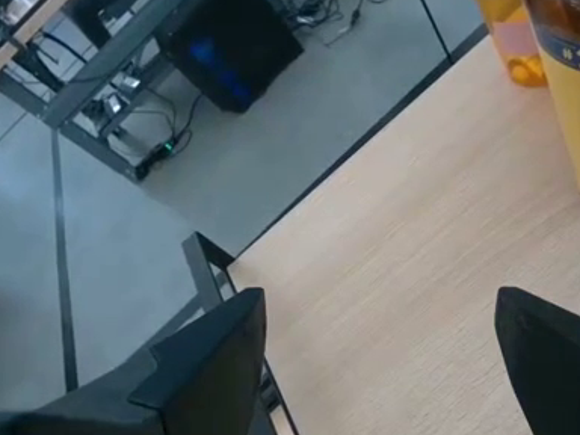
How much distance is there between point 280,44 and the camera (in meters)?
2.293

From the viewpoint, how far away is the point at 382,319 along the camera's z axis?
0.207 meters

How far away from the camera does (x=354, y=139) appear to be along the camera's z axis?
183.5 cm

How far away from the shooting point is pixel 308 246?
0.836ft

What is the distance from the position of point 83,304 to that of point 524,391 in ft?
8.179

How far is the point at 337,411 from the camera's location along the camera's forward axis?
19.6cm

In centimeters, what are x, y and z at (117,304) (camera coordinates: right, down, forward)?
(-74.3, 37.8, 219.6)

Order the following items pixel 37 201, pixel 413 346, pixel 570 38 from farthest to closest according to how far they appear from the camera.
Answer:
pixel 37 201 → pixel 413 346 → pixel 570 38

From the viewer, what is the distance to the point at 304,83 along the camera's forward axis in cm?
221.9

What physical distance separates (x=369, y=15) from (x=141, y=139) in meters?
1.407

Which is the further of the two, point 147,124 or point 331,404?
point 147,124

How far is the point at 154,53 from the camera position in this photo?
8.540 feet

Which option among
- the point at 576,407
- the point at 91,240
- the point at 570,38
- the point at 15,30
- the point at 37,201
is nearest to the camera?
the point at 576,407

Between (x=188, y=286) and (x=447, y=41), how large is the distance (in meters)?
1.367

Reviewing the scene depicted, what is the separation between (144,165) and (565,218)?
8.639 feet

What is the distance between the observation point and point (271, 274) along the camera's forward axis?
10.26 inches

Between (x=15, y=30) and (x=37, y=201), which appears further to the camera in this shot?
(x=37, y=201)

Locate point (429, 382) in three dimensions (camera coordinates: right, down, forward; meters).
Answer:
(0.053, 0.063, 0.180)

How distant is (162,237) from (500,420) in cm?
219.4

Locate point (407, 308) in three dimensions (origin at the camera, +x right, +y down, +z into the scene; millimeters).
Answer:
(50, 39, 202)

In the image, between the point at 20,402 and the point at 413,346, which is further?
the point at 20,402

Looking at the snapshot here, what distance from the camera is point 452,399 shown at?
0.172 metres

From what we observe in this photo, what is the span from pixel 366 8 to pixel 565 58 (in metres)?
2.314
